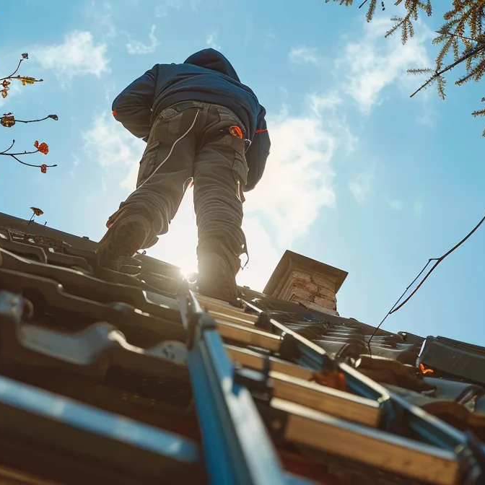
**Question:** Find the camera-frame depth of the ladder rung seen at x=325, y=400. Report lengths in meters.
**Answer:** 2.102 meters.

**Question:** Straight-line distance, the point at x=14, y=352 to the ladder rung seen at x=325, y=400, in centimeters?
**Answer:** 81.6 centimeters.

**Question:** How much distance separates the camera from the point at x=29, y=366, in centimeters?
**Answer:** 196.6 centimeters.

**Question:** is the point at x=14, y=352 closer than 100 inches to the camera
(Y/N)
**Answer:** Y.

